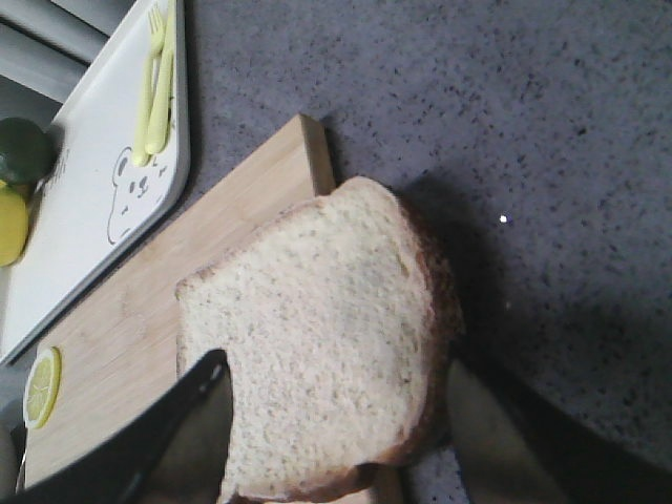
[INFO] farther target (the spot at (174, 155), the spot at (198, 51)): The spot at (198, 51)
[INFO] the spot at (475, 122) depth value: 200 mm
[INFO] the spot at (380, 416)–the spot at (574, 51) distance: 138 mm
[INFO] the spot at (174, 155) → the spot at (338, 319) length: 214 mm
